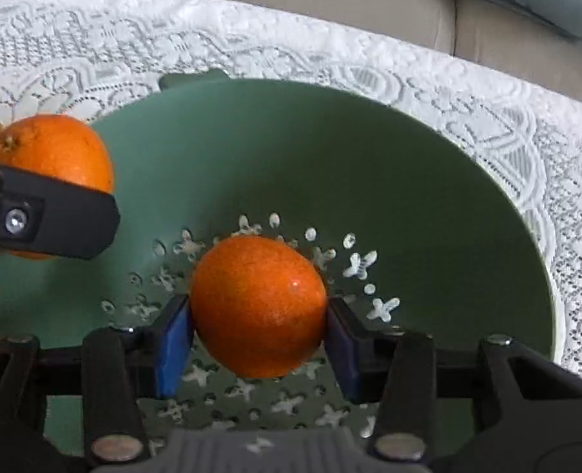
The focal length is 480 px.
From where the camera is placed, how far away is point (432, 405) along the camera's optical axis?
0.235 ft

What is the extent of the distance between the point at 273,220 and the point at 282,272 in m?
0.126

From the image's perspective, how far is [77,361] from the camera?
85 millimetres

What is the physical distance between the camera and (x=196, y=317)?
13.2 cm

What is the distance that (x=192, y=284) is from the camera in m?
0.135

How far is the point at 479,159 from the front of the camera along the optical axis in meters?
0.333

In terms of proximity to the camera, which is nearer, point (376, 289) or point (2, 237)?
point (2, 237)

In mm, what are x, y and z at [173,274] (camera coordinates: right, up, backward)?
(-58, -20, -236)

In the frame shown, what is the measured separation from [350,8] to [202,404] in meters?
0.448

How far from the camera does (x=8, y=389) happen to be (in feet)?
0.217

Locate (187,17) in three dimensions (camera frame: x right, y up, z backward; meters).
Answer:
(-0.098, 0.209, -0.422)

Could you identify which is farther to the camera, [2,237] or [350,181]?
[350,181]

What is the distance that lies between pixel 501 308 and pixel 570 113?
1.069 feet

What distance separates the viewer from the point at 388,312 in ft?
0.776

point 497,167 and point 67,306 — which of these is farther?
point 497,167

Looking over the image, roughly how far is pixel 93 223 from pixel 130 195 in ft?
0.349

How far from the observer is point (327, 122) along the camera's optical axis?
22.0 centimetres

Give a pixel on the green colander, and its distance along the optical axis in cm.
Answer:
[429,173], 20.9 cm
